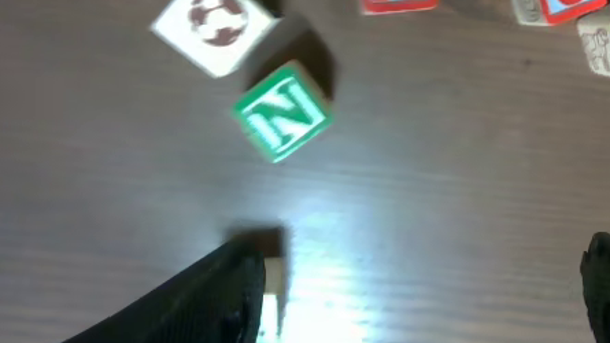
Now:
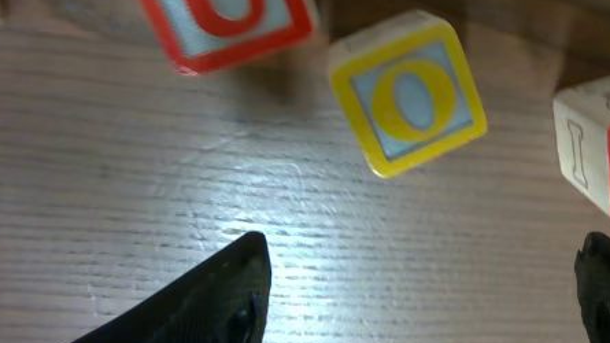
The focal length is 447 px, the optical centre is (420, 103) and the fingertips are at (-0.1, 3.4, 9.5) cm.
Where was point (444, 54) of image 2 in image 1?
out of view
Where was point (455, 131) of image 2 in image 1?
out of view
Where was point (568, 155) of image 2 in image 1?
out of view
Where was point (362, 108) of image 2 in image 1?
out of view
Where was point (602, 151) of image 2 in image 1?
out of view
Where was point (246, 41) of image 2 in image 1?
[577, 7]
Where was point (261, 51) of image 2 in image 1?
[583, 11]
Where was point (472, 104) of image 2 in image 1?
out of view
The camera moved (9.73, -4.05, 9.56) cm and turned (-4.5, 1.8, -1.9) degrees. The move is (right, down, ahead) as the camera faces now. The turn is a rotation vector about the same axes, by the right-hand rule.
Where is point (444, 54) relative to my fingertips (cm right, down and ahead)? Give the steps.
In image 1: out of view, so can't triangulate
Depth by eye ≈ 9.9 cm
Right of the camera = (x − centre x) × depth / focal length = (444 − 420) × 9.9 / 447 = 0.5 cm
Down from the camera = (y − centre y) × depth / focal length = (54 − 103) × 9.9 / 447 = -1.1 cm
Offset = (right, down, depth) − fingertips = (0.5, -1.1, 9.9) − (-0.1, 3.4, 9.5) = (0.6, -4.5, 0.4) cm
If I closed now, would that point be between the fingertips? no
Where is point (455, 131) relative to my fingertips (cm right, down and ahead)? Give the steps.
In image 1: out of view, so can't triangulate
Depth by eye ≈ 10.4 cm
Right of the camera = (x − centre x) × depth / focal length = (455 − 420) × 10.4 / 447 = 0.8 cm
Down from the camera = (y − centre y) × depth / focal length = (131 − 103) × 10.4 / 447 = 0.7 cm
Offset = (right, down, depth) − fingertips = (0.8, 0.7, 10.4) − (-0.1, 3.4, 9.5) = (0.9, -2.7, 0.9) cm
If I closed now, would that point be between the fingertips? no
